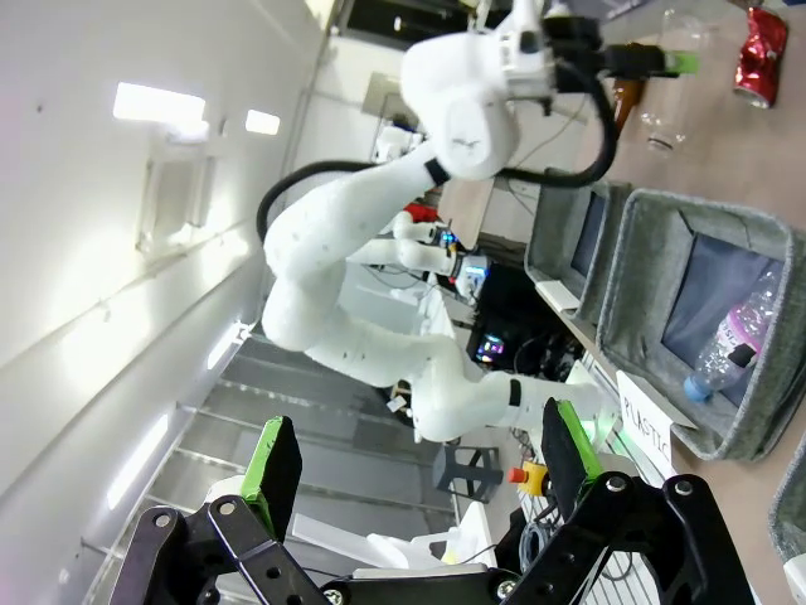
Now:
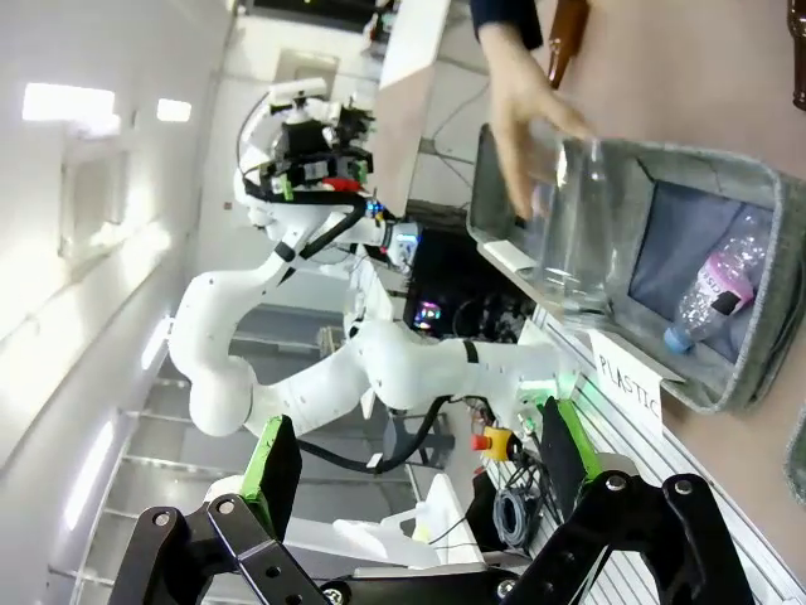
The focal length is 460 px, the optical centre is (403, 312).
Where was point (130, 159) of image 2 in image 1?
[215, 165]
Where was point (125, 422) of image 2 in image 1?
[181, 417]
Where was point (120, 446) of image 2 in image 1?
[173, 439]
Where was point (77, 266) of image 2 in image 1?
[153, 262]
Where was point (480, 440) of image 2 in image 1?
[517, 473]
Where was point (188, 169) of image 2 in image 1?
[272, 181]
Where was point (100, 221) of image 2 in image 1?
[180, 221]
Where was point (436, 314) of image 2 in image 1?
[499, 348]
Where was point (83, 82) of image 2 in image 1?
[175, 87]
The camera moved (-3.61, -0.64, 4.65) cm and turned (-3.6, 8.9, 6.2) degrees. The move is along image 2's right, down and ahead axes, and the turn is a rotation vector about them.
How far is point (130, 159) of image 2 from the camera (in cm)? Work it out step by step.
Same point in image 1: (215, 165)
Lens distortion: too large to triangulate
Depth ~ 300.4 cm
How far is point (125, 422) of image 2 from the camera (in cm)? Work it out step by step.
Same point in image 1: (181, 417)
Lens distortion: too large to triangulate
Depth ~ 345.0 cm
